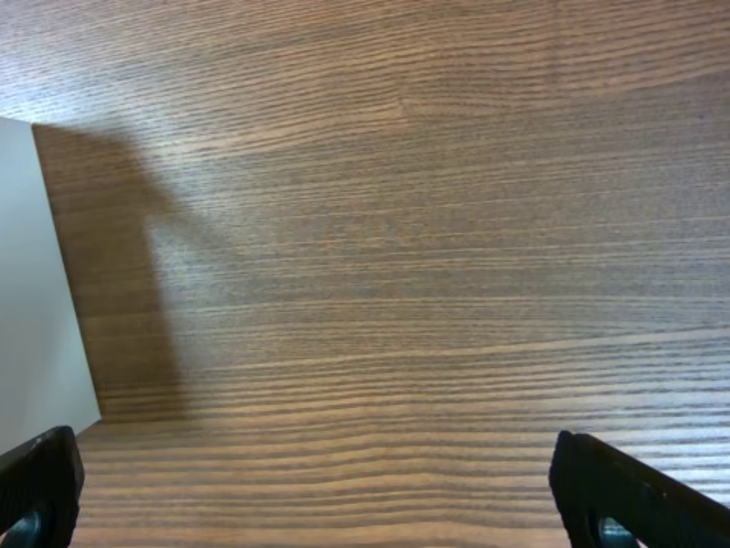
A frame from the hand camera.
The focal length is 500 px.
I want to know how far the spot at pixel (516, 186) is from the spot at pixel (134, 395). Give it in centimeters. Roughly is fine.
25
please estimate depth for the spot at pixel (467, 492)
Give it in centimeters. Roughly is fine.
28
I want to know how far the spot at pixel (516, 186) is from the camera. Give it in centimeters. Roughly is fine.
26
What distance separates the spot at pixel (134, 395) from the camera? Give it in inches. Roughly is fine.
12
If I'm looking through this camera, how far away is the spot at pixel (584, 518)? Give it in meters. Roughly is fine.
0.09
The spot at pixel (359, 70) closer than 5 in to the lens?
no
